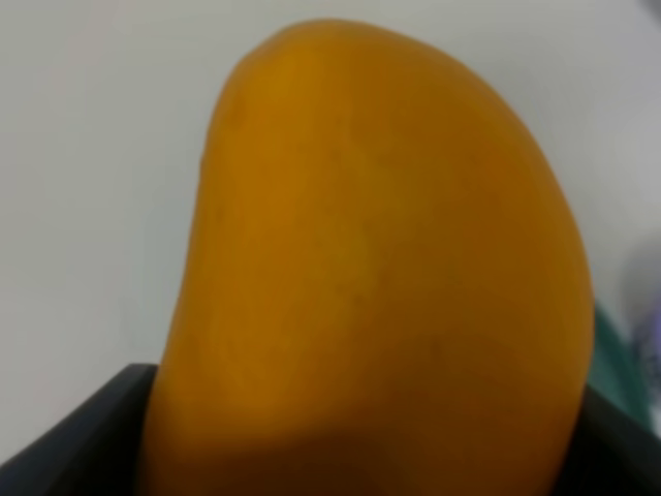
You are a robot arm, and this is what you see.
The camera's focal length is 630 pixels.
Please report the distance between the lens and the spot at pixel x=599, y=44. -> 37.4 cm
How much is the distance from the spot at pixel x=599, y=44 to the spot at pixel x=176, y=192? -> 26.4 cm
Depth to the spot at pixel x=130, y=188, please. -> 37.7 cm
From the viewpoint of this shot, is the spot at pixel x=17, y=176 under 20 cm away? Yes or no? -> no
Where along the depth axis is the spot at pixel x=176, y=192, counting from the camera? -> 37.3 cm
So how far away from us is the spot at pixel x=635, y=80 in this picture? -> 36.6 cm
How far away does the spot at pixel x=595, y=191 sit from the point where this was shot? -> 35.0 cm
